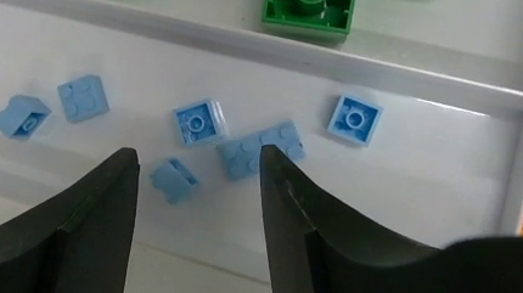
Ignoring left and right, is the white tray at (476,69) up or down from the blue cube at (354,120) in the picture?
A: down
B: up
B
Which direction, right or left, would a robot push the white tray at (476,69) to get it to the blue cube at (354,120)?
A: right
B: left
B
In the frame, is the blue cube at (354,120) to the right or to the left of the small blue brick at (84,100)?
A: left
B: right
B
